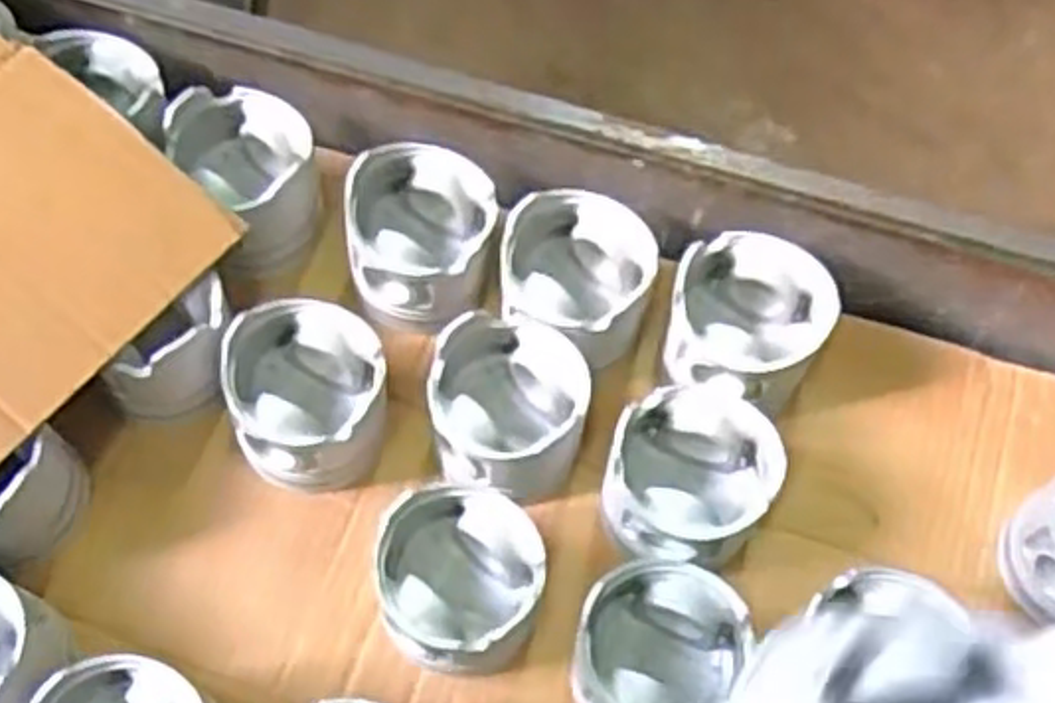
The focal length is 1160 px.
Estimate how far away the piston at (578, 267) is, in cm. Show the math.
Edges: (594, 193), (594, 368)
Physical size ≈ 11.0 cm
Size in the image = 368 − 193 = 175 px
Distance from the camera = focal length × physical size / size in the image = 1160 × 11.0 / 175 = 72.9 cm
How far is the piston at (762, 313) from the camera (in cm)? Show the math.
Edges: (804, 248), (752, 401)
Physical size ≈ 10.0 cm
Size in the image = √((804 − 752)² + (401 − 248)²) = 162 px
Distance from the camera = focal length × physical size / size in the image = 1160 × 10.0 / 162 = 71.6 cm
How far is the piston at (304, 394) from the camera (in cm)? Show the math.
Edges: (303, 297), (303, 491)
Physical size ≈ 11.8 cm
Size in the image = 491 − 297 = 194 px
Distance from the camera = focal length × physical size / size in the image = 1160 × 11.8 / 194 = 70.6 cm
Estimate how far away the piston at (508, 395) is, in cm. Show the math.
Edges: (519, 316), (519, 501)
Physical size ≈ 11.2 cm
Size in the image = 501 − 316 = 185 px
Distance from the camera = focal length × physical size / size in the image = 1160 × 11.2 / 185 = 70.2 cm
